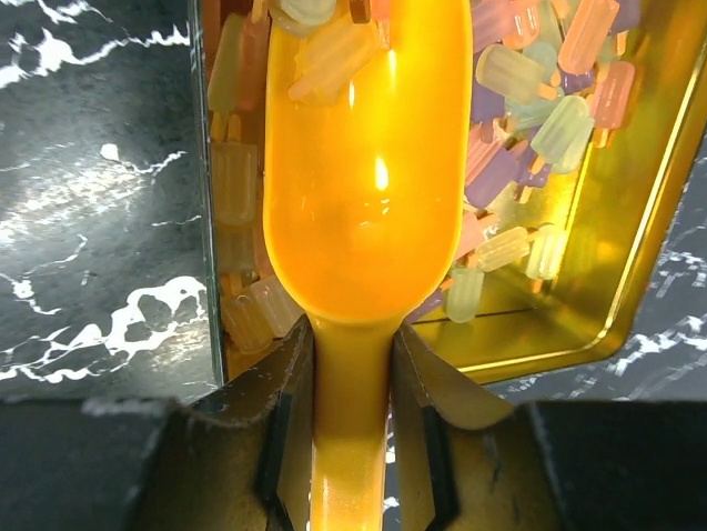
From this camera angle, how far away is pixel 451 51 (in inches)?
4.30

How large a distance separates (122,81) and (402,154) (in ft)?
0.32

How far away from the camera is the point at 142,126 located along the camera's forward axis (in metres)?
0.15

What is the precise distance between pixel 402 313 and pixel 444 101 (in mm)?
55

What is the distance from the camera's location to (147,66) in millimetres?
141

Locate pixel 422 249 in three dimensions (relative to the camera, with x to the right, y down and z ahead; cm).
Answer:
(1.8, -0.4, 11.3)

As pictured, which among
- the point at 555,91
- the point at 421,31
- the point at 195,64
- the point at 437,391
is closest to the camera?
the point at 437,391

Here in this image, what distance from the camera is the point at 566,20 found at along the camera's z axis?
159 mm

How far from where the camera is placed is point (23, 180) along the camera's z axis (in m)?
0.14

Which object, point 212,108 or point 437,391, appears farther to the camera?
point 212,108

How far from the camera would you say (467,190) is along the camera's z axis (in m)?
0.18

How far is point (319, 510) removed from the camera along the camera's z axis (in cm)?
12.1

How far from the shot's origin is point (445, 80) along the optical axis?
0.11 m

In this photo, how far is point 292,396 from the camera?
0.08 meters

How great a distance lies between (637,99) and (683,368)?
0.855ft

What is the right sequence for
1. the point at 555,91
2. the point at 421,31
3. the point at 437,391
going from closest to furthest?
the point at 437,391, the point at 421,31, the point at 555,91

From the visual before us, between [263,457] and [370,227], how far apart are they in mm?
64

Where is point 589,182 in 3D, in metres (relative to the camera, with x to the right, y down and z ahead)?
(0.111, -0.039, 0.202)

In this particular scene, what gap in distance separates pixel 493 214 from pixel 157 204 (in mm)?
138

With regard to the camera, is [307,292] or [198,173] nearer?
[307,292]

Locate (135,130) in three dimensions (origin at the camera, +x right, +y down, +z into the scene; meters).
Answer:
(-0.073, -0.045, 0.146)

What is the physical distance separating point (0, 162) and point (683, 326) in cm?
40.3

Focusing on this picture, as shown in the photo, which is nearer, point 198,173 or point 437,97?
point 437,97
